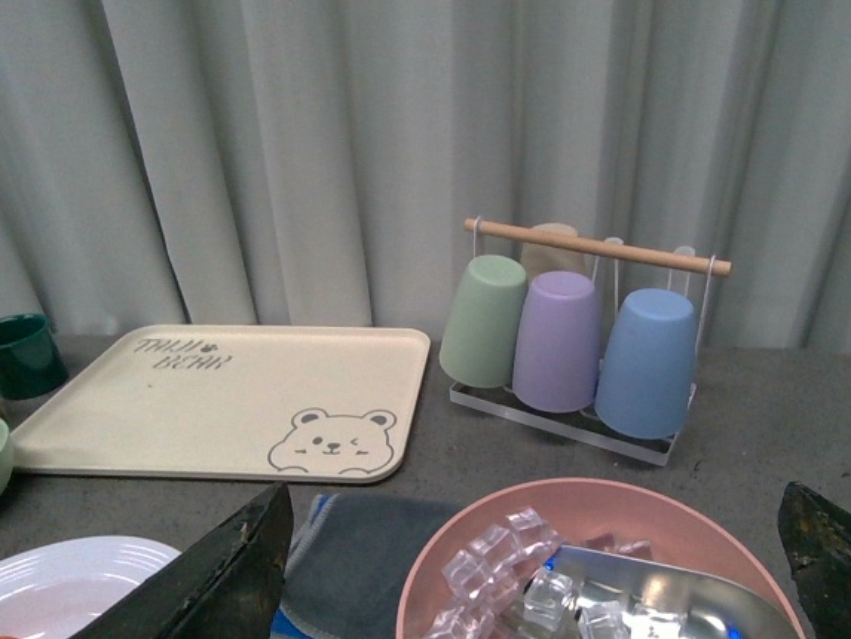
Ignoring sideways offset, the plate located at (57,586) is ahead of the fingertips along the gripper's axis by 19.6 centimetres.
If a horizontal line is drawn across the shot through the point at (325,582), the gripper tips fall above it.
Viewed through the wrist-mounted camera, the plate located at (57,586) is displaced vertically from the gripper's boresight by 26.5 centimetres down.
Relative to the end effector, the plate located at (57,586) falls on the left.
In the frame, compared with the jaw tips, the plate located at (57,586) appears lower.
